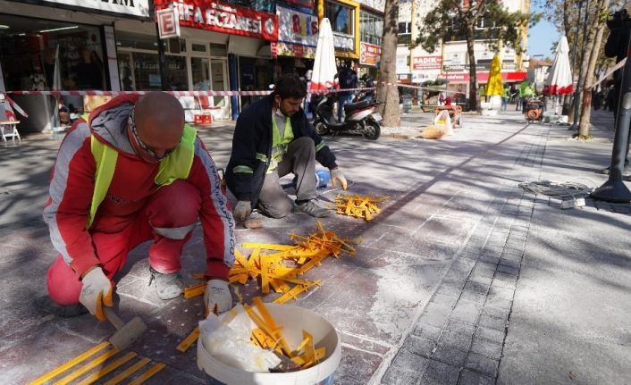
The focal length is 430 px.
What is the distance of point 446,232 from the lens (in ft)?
12.7

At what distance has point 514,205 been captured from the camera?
4.79 metres

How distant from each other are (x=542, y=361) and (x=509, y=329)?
0.94ft

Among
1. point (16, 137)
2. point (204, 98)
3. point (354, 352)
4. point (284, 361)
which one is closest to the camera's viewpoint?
point (284, 361)

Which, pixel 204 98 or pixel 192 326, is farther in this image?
pixel 204 98

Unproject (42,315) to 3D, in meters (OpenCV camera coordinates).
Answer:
(-1.53, 0.69, 2.41)

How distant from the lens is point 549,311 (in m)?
2.49

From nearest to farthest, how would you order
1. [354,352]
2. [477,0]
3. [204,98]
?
1. [354,352]
2. [204,98]
3. [477,0]

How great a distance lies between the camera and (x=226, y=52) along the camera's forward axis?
17.0m

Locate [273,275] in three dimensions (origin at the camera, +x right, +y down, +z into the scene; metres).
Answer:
(-0.28, 0.55, 2.86)

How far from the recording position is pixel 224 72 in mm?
17281

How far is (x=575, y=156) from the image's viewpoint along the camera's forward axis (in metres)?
8.23

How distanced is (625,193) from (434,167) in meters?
2.81

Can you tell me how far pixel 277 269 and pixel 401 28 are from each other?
175ft

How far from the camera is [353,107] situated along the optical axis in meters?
10.8

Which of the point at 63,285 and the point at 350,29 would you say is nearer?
the point at 63,285

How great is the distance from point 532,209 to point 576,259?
55.7 inches

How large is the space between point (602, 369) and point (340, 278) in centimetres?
152

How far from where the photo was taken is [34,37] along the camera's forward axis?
1168 cm

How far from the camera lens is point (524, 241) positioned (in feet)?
12.0

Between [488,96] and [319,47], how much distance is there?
1248 cm

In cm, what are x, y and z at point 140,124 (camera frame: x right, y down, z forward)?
(-73, -29, 180)
